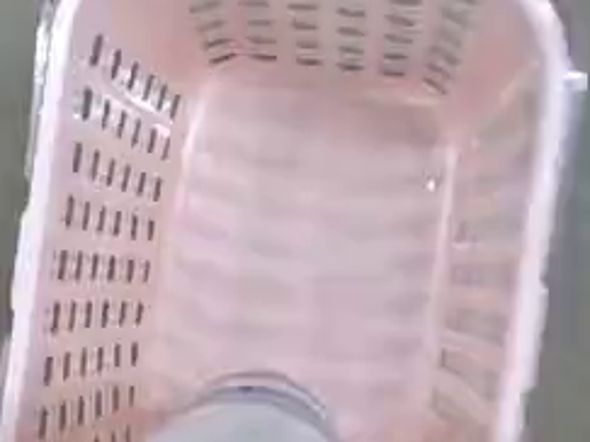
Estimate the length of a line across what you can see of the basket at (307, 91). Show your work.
True size ~ 19.3 cm
Opposite edges: (20, 237), (541, 316)
Size in the image = sqrt((541 - 20)**2 + (316 - 237)**2) = 527 px
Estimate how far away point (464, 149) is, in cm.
49.0
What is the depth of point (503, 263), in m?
0.368
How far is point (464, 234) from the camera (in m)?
0.468
